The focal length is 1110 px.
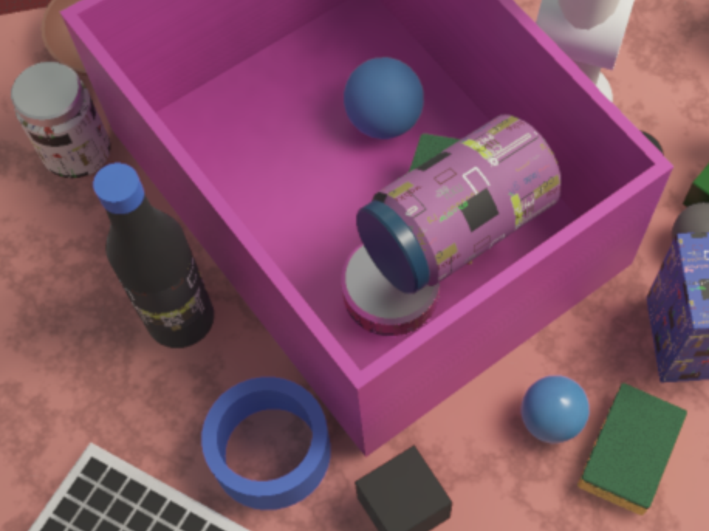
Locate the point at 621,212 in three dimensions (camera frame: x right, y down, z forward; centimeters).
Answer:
(20.6, -4.1, 84.7)

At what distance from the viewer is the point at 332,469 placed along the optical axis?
0.921m

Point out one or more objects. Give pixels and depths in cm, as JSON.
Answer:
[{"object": "jar", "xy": [458, 203], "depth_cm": 84.8}]

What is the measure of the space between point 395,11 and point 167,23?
9.26 inches

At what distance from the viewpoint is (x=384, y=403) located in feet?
2.749

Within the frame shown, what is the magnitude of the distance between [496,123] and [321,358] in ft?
0.788

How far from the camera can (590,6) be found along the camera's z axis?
883mm

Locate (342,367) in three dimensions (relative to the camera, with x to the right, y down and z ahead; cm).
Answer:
(-0.8, 7.2, 77.9)

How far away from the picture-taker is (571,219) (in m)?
1.011

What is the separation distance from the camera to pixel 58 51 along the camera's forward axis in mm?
1093

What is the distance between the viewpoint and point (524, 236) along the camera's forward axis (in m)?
1.006

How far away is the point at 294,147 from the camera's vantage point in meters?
1.056

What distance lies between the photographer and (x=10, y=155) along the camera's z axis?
1.067 metres

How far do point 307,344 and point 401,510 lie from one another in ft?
0.484
